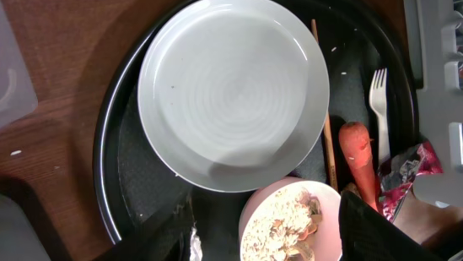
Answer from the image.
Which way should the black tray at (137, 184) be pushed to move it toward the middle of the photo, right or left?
right
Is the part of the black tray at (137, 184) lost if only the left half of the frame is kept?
no
